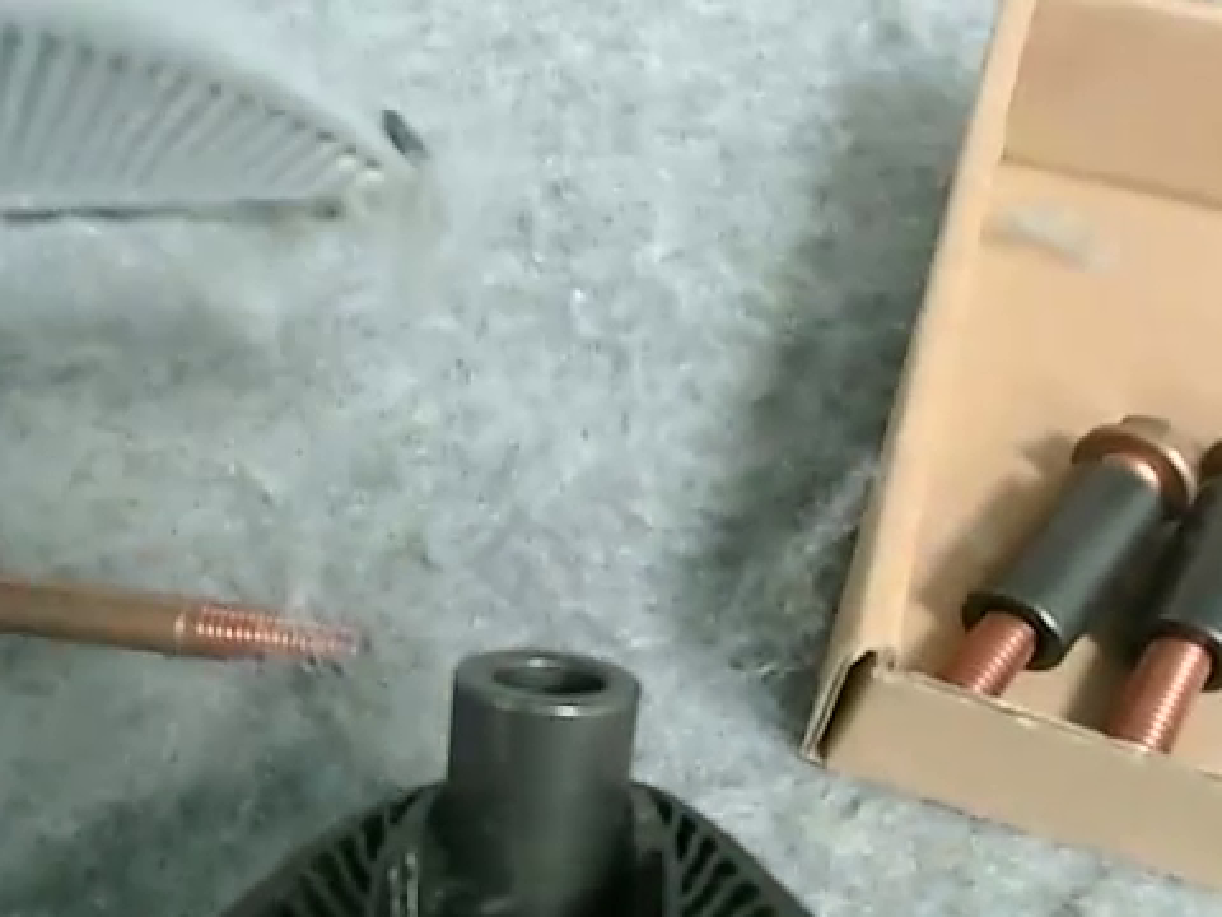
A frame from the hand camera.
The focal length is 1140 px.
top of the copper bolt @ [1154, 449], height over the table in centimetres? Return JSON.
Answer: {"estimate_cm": 1.8}
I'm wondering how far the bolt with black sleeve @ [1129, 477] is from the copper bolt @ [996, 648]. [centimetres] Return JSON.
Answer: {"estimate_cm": 3.9}
